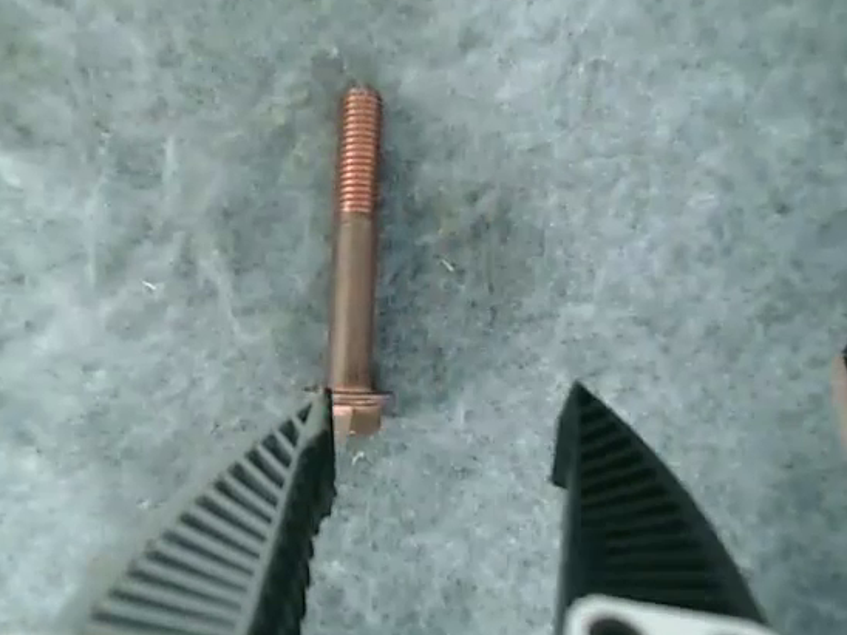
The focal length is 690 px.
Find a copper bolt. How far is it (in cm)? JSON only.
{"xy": [353, 255], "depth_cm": 13.9}
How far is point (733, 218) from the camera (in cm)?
14.6
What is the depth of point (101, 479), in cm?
15.8
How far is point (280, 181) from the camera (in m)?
0.148
